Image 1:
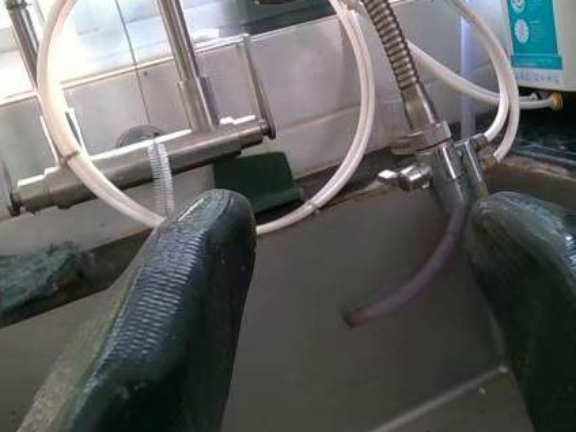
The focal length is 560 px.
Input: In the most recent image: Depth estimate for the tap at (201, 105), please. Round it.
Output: Somewhere near 15 inches.
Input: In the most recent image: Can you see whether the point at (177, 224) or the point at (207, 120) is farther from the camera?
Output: I think the point at (207, 120).
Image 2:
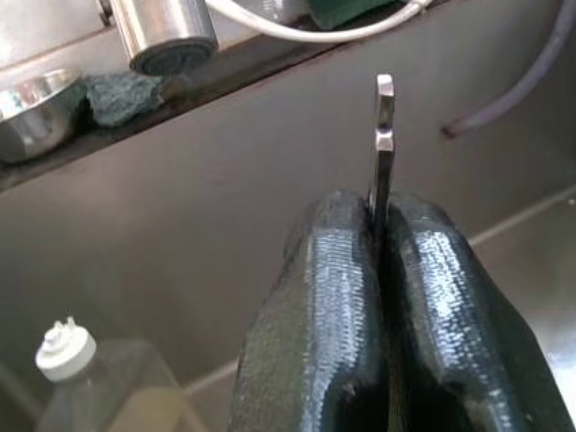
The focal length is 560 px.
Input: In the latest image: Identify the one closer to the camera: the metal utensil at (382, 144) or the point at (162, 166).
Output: The metal utensil at (382, 144) is nearer the lens.
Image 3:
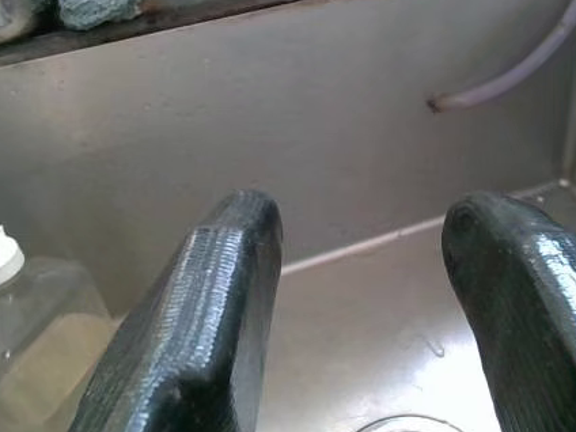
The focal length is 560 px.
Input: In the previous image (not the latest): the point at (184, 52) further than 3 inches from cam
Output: Yes
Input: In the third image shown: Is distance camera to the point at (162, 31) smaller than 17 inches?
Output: Yes
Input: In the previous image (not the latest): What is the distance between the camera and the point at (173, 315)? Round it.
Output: That's 16 inches.
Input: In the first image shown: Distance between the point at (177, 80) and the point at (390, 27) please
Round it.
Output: About 7 inches apart.
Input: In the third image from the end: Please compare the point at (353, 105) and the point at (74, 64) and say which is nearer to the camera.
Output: Should be the point at (74, 64).
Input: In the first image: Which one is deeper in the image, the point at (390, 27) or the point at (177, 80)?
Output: the point at (177, 80)
